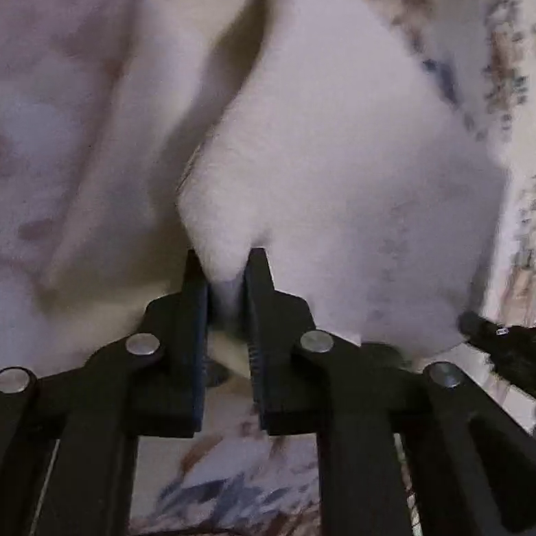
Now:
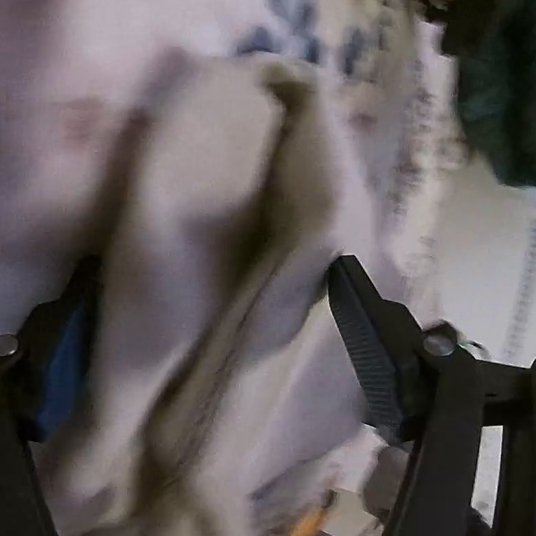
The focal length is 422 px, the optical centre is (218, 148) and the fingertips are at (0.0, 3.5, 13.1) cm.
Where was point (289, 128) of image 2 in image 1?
out of view
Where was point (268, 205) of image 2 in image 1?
[261, 20]
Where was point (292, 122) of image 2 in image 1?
out of view
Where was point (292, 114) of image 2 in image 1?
out of view
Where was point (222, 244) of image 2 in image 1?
[221, 43]
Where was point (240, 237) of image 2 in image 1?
[238, 40]
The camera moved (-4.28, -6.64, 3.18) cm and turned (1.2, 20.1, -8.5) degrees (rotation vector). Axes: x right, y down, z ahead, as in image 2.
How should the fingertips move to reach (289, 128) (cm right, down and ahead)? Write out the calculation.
Match in image 1: out of view, so can't triangulate
Estimated depth ≈ 12.7 cm
Right of the camera = (x - centre x) * depth / focal length = (289 - 218) * 12.7 / 422 = 2.1 cm
Down from the camera = (y - centre y) * depth / focal length = (128 - 148) * 12.7 / 422 = -0.6 cm
From the fingertips = (right, down, depth) - fingertips = (2.1, -0.6, 12.7) - (0.0, 3.5, 13.1) = (2.1, -4.1, -0.4) cm
Would the fingertips close on that exact spot? no
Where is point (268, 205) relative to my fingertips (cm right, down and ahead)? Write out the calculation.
Match in image 1: (261, 20)
Lens distortion: small
Corrected for the turn = (261, 20) rotated by (-1.2, -20.1, 8.5) degrees = (130, 24)
Shift in y = 24 - 205 = -181 px
Pixels from centre = 24 - 148 = -124 px
Depth = (focal length * move down - pixels from centre * move ahead) / shift = (422 * (-6.64) - (-124) * 3.18) / (-181) = (-2802.08 - (-394.32)) / (-181) = -2407.76 / (-181) = 13.3 cm
Right of the camera = (x - centre x) * depth / focal length = (268 - 218) * 13.3 / 422 = 1.6 cm
Down from the camera = (y - centre y) * depth / focal length = (205 - 148) * 13.3 / 422 = 1.8 cm
From the fingertips = (right, down, depth) - fingertips = (1.6, 1.8, 13.3) - (0.0, 3.5, 13.1) = (1.6, -1.7, 0.2) cm
Would the fingertips close on that exact spot? maybe
